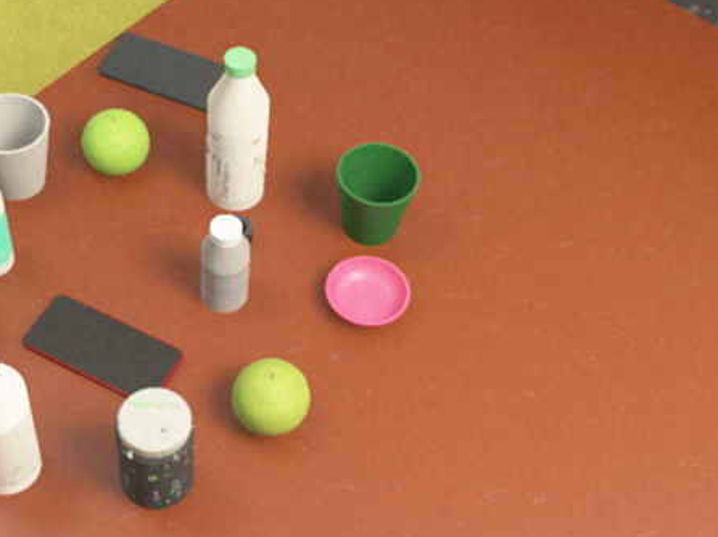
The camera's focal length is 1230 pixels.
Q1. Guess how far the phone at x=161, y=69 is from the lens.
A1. 143.6 cm from the camera.

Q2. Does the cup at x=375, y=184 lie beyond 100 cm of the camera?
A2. Yes.

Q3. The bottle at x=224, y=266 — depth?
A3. I'd say 118.9 cm.

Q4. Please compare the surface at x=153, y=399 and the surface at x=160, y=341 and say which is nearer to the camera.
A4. The surface at x=153, y=399.

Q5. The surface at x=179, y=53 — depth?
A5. 145.5 cm.

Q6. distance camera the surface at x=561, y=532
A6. I'd estimate 114.5 cm.

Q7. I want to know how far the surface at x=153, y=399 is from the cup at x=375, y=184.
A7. That's roughly 40.0 cm.

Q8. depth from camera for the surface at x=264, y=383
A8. The camera is 112.8 cm from the surface at x=264, y=383.

